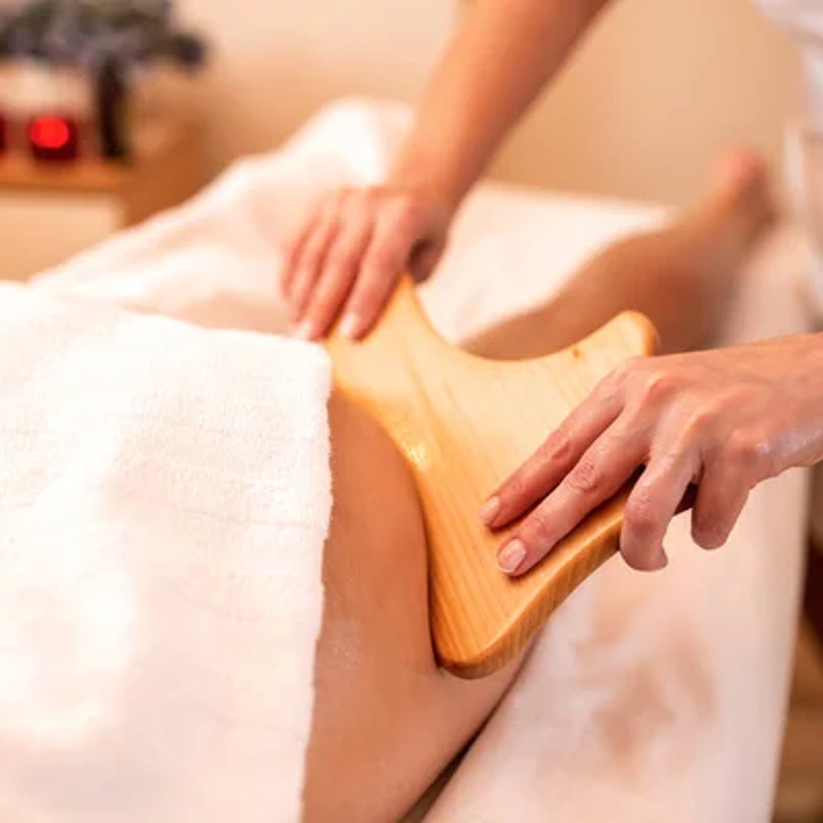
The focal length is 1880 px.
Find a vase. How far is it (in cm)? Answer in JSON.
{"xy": [112, 112], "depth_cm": 245.5}
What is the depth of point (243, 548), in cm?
121.0
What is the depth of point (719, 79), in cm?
261.3
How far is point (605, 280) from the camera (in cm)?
165.3
